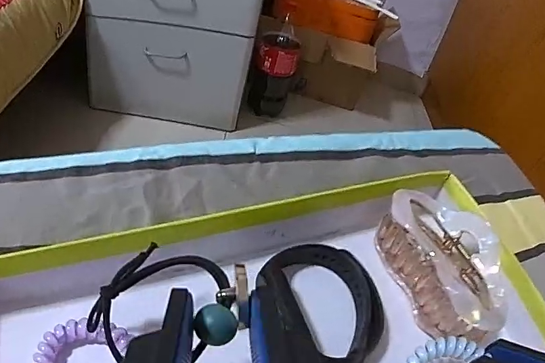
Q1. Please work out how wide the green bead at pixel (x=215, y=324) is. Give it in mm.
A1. about 13 millimetres

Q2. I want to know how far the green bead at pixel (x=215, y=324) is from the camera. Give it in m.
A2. about 0.118 metres

